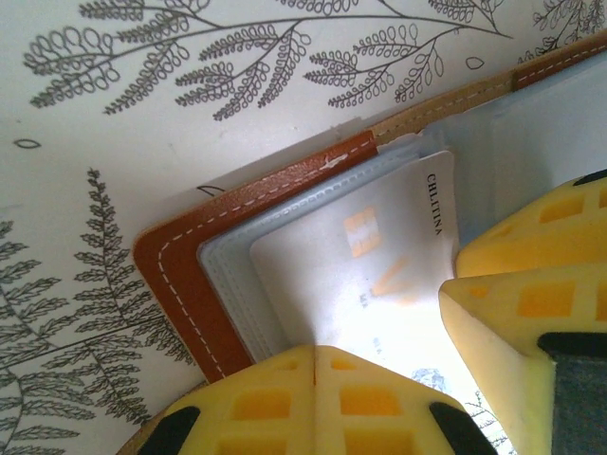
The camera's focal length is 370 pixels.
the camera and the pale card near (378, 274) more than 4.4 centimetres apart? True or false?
true
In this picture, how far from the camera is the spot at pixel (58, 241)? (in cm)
approx. 6.7 centimetres
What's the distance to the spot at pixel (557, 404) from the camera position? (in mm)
approx. 62 millimetres
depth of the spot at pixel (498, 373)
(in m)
approx. 0.074 metres
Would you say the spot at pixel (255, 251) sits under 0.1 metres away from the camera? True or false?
true
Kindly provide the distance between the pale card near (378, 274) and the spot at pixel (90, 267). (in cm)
approx. 6.5 centimetres
